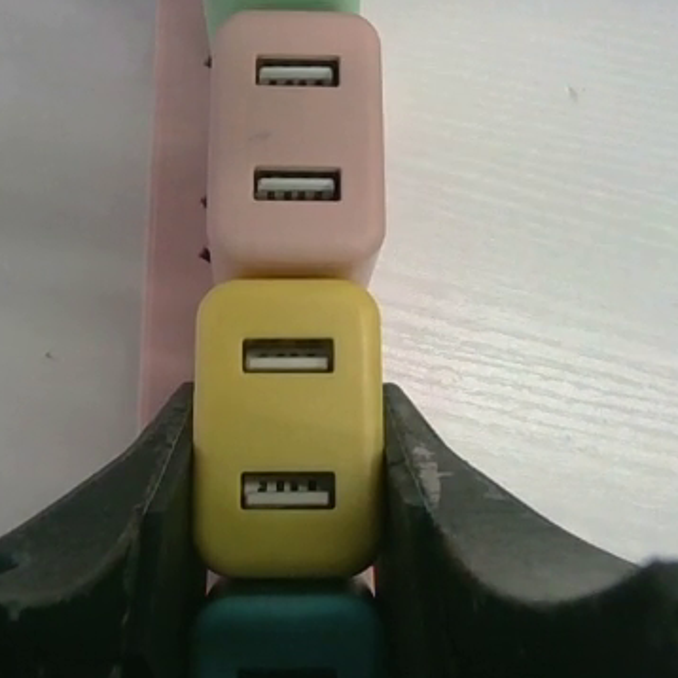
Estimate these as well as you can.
(1) Is the pink socket strip at (294,114) less broad than 45 mm? (yes/no)
Solution: yes
(2) Using the wrist camera's axes, express the position of the pink socket strip at (294,114) relative to the yellow plug at (288,332) as left/right, up/down and forward/back distances. Roughly is fine.
Solution: 1 mm to the right, 31 mm up and 8 mm forward
(3) To get the teal plug at (288,646) to the yellow plug at (288,332), which way does it have to go in the frame: down or up?
Solution: up
(4) Is the yellow plug at (288,332) narrow enough to fit in the gripper, which opens to 50 mm? (yes/no)
Solution: yes
